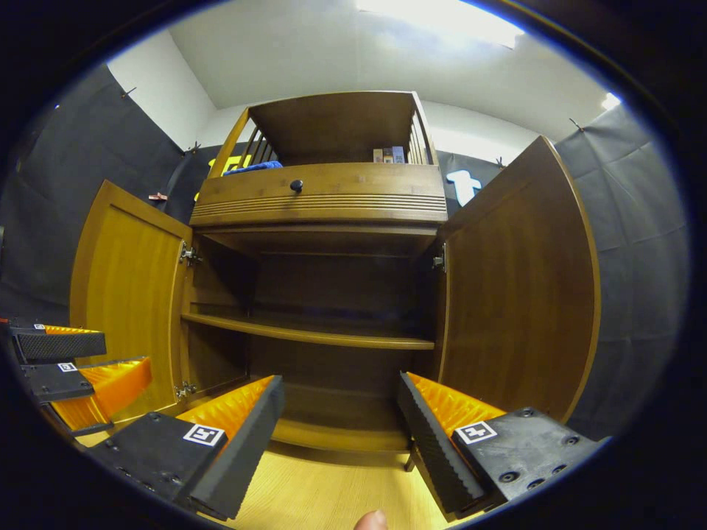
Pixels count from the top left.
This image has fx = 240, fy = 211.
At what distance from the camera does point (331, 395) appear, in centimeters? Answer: 68.0
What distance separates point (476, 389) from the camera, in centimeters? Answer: 21.8
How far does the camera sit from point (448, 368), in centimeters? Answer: 31.0
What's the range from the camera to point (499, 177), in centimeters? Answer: 21.1
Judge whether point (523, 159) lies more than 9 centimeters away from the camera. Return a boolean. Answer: True
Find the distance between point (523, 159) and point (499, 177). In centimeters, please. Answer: 4.9
